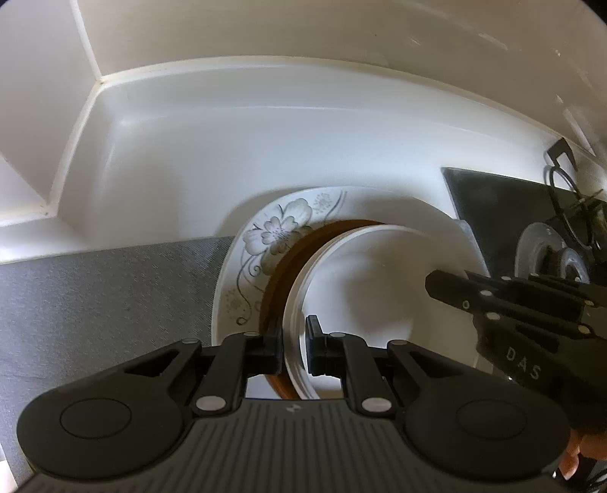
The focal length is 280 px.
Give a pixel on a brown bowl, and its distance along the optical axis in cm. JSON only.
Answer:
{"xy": [288, 257], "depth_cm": 18.5}

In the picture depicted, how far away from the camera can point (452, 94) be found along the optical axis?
27.7cm

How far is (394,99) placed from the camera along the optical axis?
0.28 meters

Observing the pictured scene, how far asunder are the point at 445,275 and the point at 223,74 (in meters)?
0.27

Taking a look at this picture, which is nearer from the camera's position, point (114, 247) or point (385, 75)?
point (114, 247)

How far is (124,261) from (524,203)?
1.522 feet

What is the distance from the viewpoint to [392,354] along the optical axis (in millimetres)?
85

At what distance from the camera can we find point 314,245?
18.7 cm

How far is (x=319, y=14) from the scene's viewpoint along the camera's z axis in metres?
0.20

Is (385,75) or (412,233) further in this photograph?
(385,75)

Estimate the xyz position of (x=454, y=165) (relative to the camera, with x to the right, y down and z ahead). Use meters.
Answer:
(0.183, -0.103, 0.292)

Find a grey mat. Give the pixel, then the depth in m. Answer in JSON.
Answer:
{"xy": [95, 295], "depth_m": 0.178}

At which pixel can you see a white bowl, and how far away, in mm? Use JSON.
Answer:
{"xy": [364, 288], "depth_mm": 193}

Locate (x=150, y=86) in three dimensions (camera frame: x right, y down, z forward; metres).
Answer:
(-0.153, -0.168, 0.223)

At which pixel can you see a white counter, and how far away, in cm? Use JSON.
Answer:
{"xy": [265, 144], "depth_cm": 25.7}

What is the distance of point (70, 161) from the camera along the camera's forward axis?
0.17m

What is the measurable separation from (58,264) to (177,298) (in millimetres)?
122

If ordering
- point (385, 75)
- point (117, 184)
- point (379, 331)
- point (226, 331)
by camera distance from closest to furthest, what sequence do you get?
point (226, 331)
point (379, 331)
point (117, 184)
point (385, 75)

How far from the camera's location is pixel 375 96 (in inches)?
10.96

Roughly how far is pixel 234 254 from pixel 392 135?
8.85 inches

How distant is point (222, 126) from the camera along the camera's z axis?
25.9 centimetres
